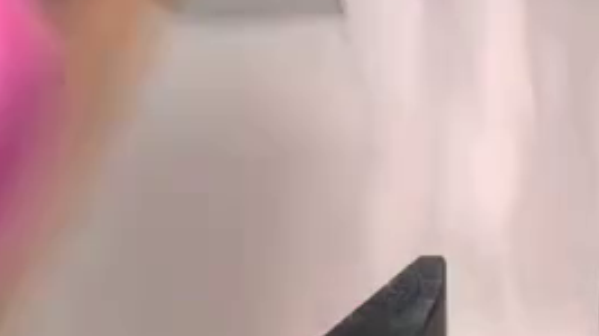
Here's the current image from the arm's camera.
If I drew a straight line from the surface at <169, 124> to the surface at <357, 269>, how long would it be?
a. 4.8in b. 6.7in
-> b
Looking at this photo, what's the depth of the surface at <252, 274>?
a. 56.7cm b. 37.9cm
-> b
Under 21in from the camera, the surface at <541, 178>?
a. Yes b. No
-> a
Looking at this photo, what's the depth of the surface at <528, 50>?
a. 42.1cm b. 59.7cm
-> a
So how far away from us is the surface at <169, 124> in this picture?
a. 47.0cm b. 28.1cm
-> a
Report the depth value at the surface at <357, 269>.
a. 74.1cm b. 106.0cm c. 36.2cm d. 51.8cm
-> c
